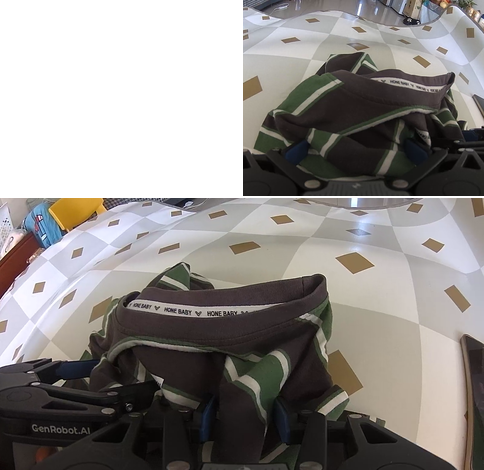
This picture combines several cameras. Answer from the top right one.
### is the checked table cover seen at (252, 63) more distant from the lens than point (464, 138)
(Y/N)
Y

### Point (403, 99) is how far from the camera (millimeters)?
Somewhere near 131 mm.

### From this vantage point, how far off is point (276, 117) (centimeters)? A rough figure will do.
The camera is 14 cm from point (276, 117).

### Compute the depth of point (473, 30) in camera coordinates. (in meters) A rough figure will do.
It's about 0.42 m away.

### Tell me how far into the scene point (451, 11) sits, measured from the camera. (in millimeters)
Estimated at 530 mm.

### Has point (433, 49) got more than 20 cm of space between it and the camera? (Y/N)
Y

